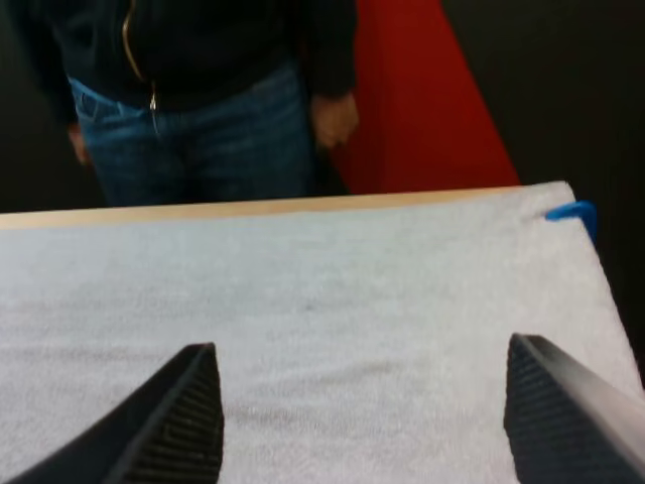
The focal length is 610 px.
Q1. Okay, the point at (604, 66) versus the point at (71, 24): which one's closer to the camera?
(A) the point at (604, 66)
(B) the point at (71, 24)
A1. B

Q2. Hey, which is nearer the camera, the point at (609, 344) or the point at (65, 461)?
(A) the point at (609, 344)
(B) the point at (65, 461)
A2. B

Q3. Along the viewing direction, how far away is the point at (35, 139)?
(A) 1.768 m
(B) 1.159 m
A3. B

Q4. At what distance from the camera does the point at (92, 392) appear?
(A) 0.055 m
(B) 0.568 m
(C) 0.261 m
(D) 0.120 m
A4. B

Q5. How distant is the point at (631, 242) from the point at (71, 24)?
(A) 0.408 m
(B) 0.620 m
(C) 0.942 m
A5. C

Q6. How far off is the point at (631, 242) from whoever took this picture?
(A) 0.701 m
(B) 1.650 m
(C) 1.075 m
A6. C

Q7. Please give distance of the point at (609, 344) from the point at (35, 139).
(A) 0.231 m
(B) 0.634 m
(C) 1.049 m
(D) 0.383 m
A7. C

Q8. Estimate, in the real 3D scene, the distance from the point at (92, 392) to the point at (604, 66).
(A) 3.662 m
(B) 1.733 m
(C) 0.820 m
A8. C

